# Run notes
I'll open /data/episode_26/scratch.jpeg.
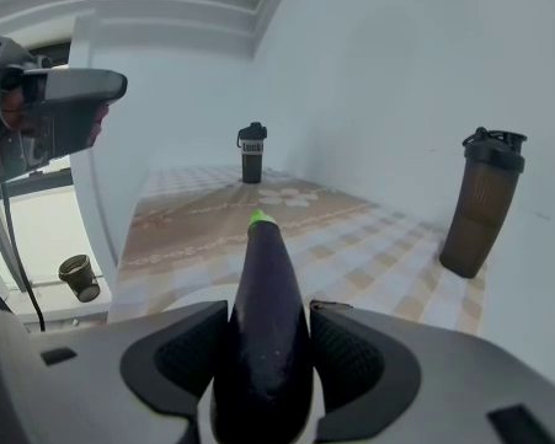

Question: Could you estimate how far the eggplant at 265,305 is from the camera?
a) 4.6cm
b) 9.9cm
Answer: b)

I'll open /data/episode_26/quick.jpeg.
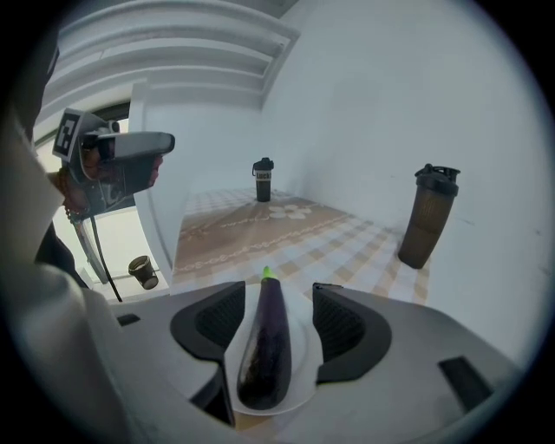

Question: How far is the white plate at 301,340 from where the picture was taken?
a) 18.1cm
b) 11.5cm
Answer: b)

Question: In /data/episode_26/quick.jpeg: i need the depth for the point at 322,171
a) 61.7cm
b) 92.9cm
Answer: a)

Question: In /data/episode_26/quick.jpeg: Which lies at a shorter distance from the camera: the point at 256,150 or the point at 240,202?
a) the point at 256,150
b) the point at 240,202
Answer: b)

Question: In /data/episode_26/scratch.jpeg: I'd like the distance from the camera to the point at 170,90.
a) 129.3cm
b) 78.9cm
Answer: b)

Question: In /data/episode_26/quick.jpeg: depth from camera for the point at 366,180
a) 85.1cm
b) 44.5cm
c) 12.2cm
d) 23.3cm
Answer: b)

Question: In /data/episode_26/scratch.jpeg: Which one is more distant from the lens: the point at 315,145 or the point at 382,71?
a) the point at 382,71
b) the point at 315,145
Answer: b)

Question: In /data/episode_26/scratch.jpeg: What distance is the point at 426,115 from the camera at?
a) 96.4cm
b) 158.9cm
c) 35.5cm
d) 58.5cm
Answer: c)

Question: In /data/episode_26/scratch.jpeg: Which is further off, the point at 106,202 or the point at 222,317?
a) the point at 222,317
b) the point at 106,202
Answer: b)

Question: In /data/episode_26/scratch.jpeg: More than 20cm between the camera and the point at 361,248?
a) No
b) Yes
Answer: b)

